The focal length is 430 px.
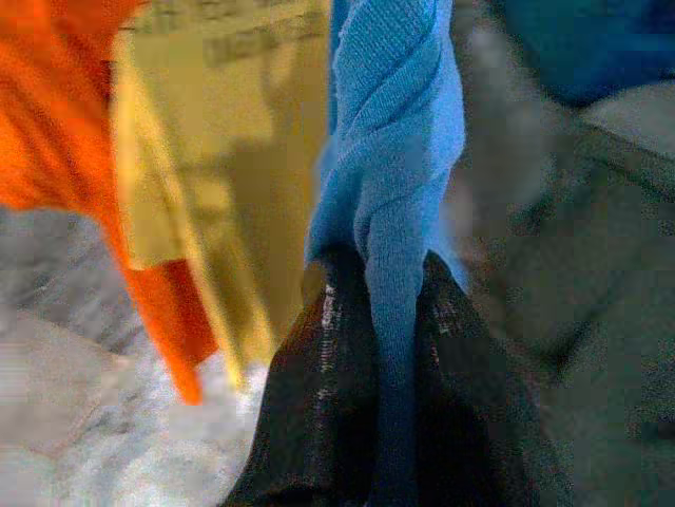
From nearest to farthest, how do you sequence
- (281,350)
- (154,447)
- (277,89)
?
1. (281,350)
2. (277,89)
3. (154,447)

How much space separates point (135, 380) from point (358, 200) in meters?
0.865

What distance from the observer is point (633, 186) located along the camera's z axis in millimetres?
487

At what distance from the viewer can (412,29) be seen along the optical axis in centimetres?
7.2

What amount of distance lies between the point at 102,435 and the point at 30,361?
23.5 centimetres

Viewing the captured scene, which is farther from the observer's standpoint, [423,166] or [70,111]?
[70,111]

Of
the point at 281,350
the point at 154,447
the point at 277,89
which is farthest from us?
the point at 154,447

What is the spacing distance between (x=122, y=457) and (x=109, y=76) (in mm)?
642

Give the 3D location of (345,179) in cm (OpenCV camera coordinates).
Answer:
(0.1, -1.2, 7.7)

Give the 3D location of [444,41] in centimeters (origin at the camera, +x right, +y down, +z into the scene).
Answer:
(1.9, -3.6, 7.4)

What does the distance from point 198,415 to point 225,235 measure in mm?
460

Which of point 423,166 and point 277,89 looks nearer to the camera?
point 423,166

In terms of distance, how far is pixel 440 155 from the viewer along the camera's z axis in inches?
2.82

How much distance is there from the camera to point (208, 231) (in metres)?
0.432

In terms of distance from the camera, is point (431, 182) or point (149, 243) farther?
point (149, 243)

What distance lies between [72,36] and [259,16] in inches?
5.86

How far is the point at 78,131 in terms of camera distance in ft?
1.189

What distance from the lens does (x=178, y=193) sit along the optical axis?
0.384m

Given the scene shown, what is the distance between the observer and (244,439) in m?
0.738

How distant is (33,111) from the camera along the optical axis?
1.104 ft

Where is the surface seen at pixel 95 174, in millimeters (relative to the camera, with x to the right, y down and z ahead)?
(-223, -66, 391)

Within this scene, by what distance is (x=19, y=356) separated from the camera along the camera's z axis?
0.838 meters

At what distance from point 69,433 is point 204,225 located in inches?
23.09
